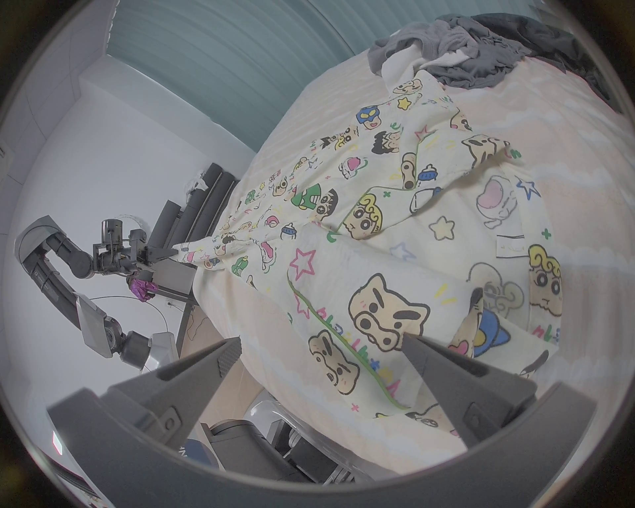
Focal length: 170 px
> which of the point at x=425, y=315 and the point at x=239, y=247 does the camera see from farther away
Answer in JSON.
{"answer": "point at x=239, y=247"}
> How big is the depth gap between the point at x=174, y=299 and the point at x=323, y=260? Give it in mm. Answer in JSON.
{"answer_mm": 1481}
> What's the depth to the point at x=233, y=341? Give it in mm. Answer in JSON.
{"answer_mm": 78}
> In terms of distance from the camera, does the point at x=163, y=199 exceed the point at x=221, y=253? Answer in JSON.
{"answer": true}
